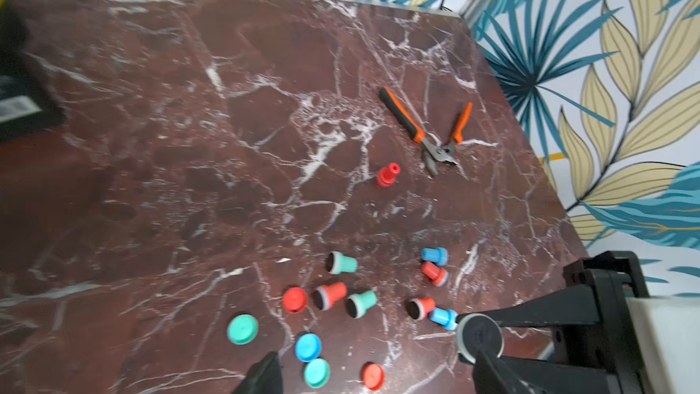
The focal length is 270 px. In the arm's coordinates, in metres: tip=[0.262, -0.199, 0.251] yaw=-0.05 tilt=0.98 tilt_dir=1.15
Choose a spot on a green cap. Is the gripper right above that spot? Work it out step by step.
Green cap: pixel (243, 326)
Going straight down, the gripper lands at: (275, 344)
Error right in the image ≈ -0.035 m
Error up in the image ≈ 0.017 m
Image right, in the arm's axes = (cos(yaw), sin(yaw)) = (cos(-0.05), sin(-0.05)) = (0.999, -0.050)
Image up, in the arm's axes = (-sin(yaw), cos(yaw)) = (0.050, 0.999)
Move = error right × image right + error up × image up = -0.035 × (0.999, -0.050) + 0.017 × (0.050, 0.999) = (-0.034, 0.019) m
Target = tip + move = (0.262, -0.199) + (-0.034, 0.019) = (0.228, -0.180) m
Length of the move = √((-0.034)² + 0.019²) = 0.039 m
Lined up (within 0.02 m)? 0.039 ≥ 0.02, so no
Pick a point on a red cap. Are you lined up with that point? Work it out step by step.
Red cap: pixel (296, 299)
Going straight down, the gripper lands at: (275, 344)
Error right in the image ≈ 0.016 m
Error up in the image ≈ 0.045 m
Image right, in the arm's axes = (cos(yaw), sin(yaw)) = (cos(-0.05), sin(-0.05)) = (0.999, -0.050)
Image up, in the arm's axes = (-sin(yaw), cos(yaw)) = (0.050, 0.999)
Move = error right × image right + error up × image up = 0.016 × (0.999, -0.050) + 0.045 × (0.050, 0.999) = (0.018, 0.044) m
Target = tip + move = (0.262, -0.199) + (0.018, 0.044) = (0.280, -0.155) m
Length of the move = √(0.018² + 0.044²) = 0.048 m
Lined up (within 0.02 m)? 0.048 ≥ 0.02, so no
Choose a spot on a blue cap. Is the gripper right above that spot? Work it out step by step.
Blue cap: pixel (309, 342)
Going straight down, the gripper lands at: (275, 344)
Error right in the image ≈ 0.035 m
Error up in the image ≈ 0.002 m
Image right, in the arm's axes = (cos(yaw), sin(yaw)) = (cos(-0.05), sin(-0.05)) = (0.999, -0.050)
Image up, in the arm's axes = (-sin(yaw), cos(yaw)) = (0.050, 0.999)
Move = error right × image right + error up × image up = 0.035 × (0.999, -0.050) + 0.002 × (0.050, 0.999) = (0.035, 0.000) m
Target = tip + move = (0.262, -0.199) + (0.035, 0.000) = (0.297, -0.199) m
Length of the move = √(0.035² + 0.000²) = 0.035 m
Lined up (within 0.02 m)? 0.035 ≥ 0.02, so no
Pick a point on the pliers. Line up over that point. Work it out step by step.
Pliers: pixel (435, 153)
Going straight down, the gripper lands at: (275, 344)
Error right in the image ≈ 0.232 m
Error up in the image ≈ 0.292 m
Image right, in the arm's axes = (cos(yaw), sin(yaw)) = (cos(-0.05), sin(-0.05)) = (0.999, -0.050)
Image up, in the arm's axes = (-sin(yaw), cos(yaw)) = (0.050, 0.999)
Move = error right × image right + error up × image up = 0.232 × (0.999, -0.050) + 0.292 × (0.050, 0.999) = (0.246, 0.280) m
Target = tip + move = (0.262, -0.199) + (0.246, 0.280) = (0.508, 0.081) m
Length of the move = √(0.246² + 0.280²) = 0.373 m
Lined up before moving (within 0.02 m)? 0.373 ≥ 0.02, so no
